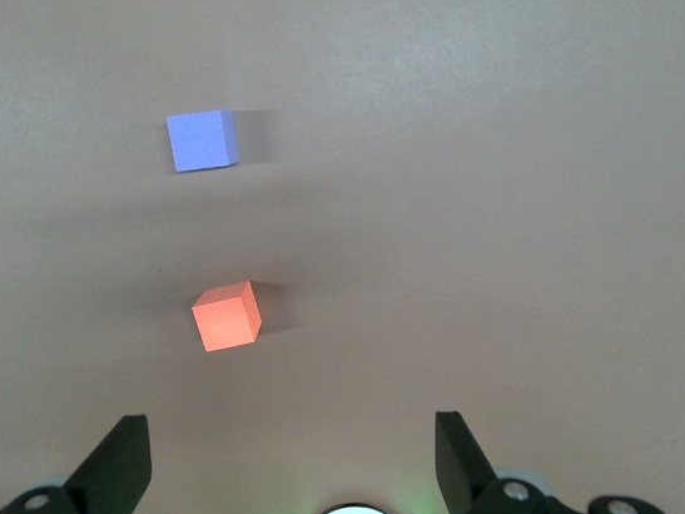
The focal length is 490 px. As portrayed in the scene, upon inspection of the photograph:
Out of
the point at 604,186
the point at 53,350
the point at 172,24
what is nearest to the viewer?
the point at 172,24

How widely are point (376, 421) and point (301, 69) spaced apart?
48.0 centimetres

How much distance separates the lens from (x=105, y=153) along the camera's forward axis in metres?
0.577

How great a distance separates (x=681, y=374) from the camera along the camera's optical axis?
675mm

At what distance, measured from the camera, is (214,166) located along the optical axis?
52.5 cm

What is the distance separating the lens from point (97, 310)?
63.6 cm

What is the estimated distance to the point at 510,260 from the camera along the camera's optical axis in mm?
625

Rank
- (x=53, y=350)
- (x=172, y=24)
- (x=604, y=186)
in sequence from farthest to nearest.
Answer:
(x=53, y=350) → (x=604, y=186) → (x=172, y=24)

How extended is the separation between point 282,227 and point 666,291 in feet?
1.652

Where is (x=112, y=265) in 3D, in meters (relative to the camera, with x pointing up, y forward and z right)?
(-0.011, 0.618, -0.300)

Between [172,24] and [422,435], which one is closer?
[172,24]

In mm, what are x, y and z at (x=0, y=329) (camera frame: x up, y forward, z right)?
(-99, 642, -467)

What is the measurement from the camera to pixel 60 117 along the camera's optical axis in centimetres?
56.3

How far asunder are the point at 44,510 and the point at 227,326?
492 mm

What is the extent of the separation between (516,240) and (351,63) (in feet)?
0.976

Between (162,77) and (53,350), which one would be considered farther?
(53,350)

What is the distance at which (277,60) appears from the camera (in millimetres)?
550

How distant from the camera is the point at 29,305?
2.077ft

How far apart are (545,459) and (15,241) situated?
0.788 meters

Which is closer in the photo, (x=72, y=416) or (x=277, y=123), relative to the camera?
(x=277, y=123)

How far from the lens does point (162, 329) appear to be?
0.646 meters

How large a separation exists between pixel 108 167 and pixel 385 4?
15.00 inches

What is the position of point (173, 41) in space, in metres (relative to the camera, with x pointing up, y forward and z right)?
(0.248, 0.542, -0.195)
